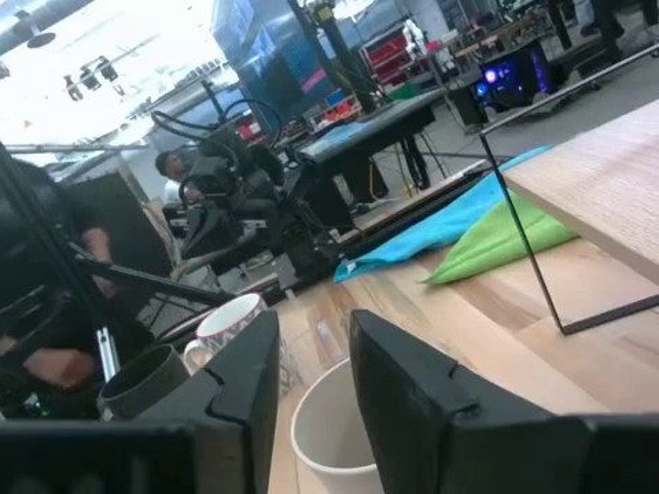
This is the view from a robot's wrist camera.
**Question:** Which side of the frame must the black cup be shifted toward so it is in line with the gripper?
**Answer:** right

**Question:** Direction to move the white patterned mug so it's aligned with the gripper (right/left, image frame)?
**Answer:** right

**Question:** If the gripper travels 40 centimetres the way it's pointing, do its fingertips stop short of the point level with the black cup? Yes or no?
**Answer:** no

